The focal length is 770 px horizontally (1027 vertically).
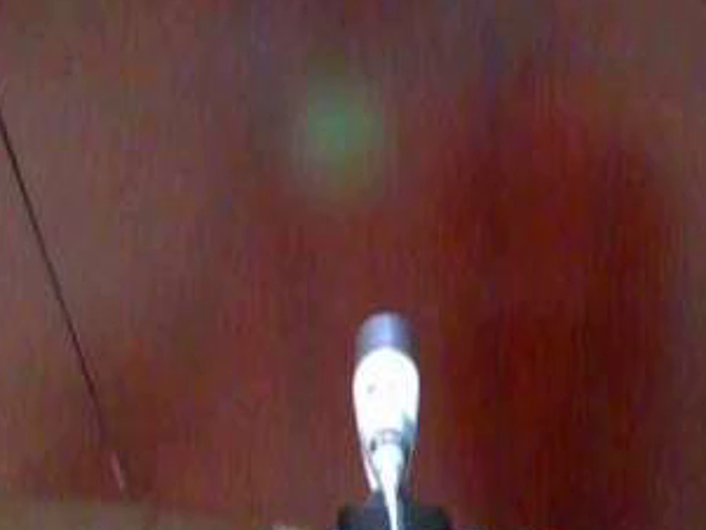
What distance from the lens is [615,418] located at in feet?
1.655

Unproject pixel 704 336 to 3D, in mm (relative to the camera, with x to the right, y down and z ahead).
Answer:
(213, 33, 461)

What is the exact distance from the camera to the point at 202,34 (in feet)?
1.450

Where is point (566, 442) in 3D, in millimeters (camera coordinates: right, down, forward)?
(147, 92, 524)

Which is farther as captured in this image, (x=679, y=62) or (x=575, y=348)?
(x=575, y=348)

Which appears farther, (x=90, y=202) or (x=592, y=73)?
(x=90, y=202)

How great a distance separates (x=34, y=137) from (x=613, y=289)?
14.90 inches

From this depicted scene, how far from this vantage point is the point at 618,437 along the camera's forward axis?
51.3cm

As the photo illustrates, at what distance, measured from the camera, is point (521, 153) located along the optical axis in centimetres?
43.0

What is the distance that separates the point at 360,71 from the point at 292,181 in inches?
2.95

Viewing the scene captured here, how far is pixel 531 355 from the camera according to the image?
49.6 cm

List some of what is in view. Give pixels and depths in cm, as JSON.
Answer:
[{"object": "thin white tube", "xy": [388, 395], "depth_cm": 22.8}]

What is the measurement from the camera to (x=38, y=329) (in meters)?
0.594

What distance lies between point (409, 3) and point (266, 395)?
0.853 feet

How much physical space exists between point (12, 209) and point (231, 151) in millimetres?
180

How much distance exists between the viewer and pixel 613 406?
0.501 metres

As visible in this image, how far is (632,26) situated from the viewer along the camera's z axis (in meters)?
0.385

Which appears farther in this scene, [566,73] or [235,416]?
[235,416]
